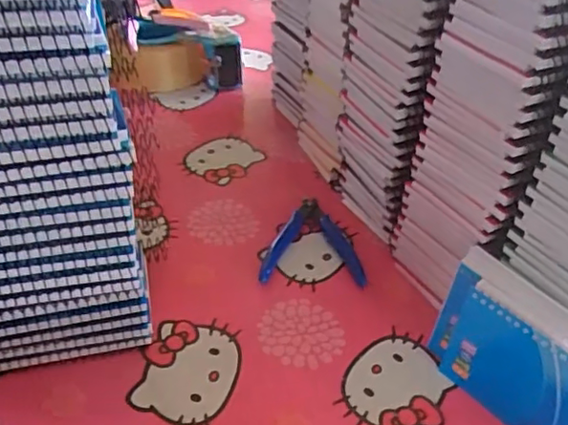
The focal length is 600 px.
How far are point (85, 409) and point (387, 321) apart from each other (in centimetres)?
22.4

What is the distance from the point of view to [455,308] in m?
0.407

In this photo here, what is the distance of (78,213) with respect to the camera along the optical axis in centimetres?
35.4

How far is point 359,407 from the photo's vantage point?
394 mm

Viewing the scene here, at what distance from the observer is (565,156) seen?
1.145 feet

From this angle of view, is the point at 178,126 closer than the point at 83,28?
No

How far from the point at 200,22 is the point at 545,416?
1.886 feet

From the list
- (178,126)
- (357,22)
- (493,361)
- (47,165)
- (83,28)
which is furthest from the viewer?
(178,126)

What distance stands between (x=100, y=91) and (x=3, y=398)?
22.2 cm

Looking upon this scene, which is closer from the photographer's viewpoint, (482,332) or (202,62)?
(482,332)

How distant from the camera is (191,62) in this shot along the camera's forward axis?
74.8 centimetres

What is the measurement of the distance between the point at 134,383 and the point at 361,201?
0.262 m

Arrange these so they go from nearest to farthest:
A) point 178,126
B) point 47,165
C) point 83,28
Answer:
point 83,28 → point 47,165 → point 178,126

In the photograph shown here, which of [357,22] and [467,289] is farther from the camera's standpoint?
[357,22]

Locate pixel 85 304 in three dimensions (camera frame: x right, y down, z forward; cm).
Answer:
(-12.8, 6.0, 39.1)

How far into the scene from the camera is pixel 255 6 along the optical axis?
3.337 ft

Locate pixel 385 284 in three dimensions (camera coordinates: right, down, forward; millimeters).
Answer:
(85, 60, 494)

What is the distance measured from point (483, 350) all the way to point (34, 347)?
0.977ft

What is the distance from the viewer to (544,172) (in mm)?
361

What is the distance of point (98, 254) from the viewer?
372 millimetres

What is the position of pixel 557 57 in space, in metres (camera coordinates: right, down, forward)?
(0.156, -0.088, 0.341)

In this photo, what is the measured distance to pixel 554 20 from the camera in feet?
1.085

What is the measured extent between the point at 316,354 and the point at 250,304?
0.227 ft
